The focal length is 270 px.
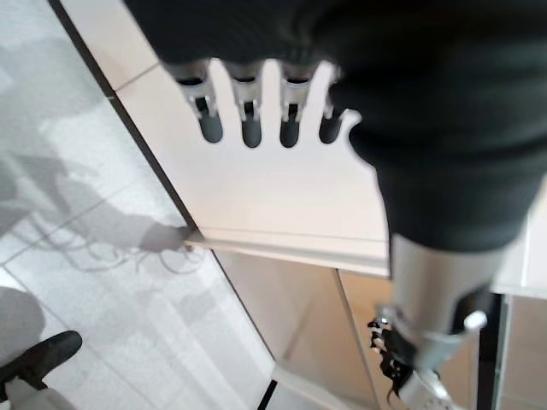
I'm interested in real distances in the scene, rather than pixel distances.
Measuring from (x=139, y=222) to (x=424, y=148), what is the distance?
90.1cm

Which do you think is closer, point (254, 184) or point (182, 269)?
point (254, 184)

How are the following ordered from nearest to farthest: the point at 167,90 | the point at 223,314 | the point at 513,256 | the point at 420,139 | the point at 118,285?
the point at 420,139
the point at 513,256
the point at 167,90
the point at 118,285
the point at 223,314

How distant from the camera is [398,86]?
0.180 ft

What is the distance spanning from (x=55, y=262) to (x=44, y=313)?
0.125 m

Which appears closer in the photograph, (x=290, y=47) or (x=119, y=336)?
(x=290, y=47)

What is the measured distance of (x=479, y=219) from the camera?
0.234 feet

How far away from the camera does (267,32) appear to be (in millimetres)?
62

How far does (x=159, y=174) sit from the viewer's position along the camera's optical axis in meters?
0.878

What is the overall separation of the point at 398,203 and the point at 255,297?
1.004m

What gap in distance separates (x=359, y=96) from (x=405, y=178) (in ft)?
0.080

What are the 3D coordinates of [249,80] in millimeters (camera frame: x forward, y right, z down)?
(138, -15, -72)

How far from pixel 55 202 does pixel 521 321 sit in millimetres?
1047

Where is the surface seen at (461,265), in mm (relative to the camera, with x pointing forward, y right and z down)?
(87, 59, 14)

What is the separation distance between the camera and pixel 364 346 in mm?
795

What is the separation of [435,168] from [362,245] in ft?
1.625

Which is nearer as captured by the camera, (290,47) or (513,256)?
(290,47)

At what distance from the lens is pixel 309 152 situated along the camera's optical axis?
49.2cm

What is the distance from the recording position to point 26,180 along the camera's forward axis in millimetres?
637

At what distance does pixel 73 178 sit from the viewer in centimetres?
70.7

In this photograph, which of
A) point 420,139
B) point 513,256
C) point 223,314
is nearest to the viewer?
point 420,139

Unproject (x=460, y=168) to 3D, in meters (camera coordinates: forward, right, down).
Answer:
(0.061, 0.041, -0.012)

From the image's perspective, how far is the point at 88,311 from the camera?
72.7 centimetres
